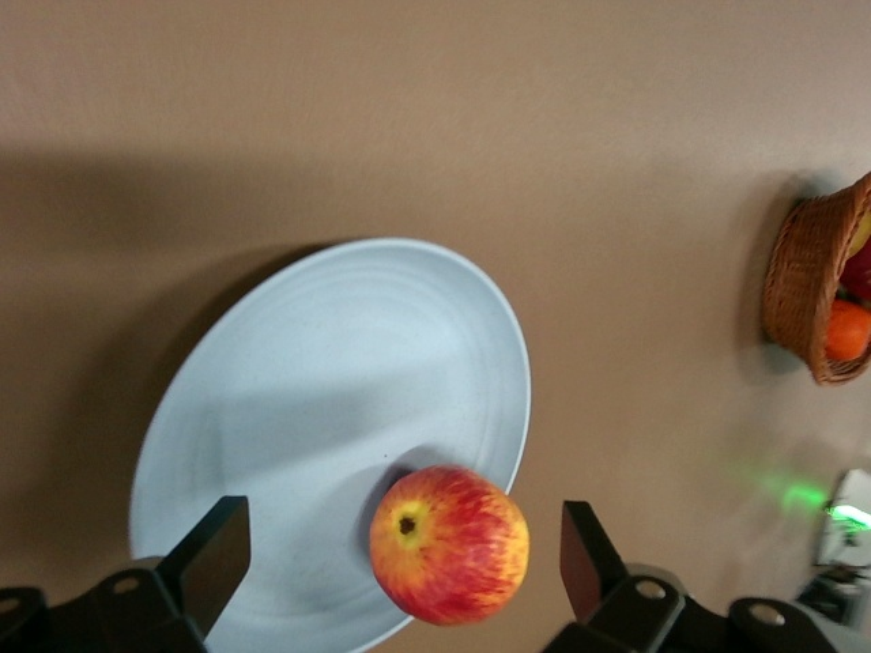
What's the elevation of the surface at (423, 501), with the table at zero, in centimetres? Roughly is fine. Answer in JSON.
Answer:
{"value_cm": 4}
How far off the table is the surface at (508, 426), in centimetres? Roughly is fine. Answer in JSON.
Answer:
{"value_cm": 2}
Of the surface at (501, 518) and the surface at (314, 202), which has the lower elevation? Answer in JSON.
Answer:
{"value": "surface at (314, 202)"}
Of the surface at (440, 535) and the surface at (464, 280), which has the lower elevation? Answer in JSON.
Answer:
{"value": "surface at (464, 280)"}
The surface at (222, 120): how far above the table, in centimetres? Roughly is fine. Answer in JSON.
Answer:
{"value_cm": 0}
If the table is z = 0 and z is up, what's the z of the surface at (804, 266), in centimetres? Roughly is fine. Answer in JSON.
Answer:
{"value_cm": 4}
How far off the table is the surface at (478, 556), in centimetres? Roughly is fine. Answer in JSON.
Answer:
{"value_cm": 7}
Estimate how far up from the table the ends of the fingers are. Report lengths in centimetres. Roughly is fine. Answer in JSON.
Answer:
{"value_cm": 9}
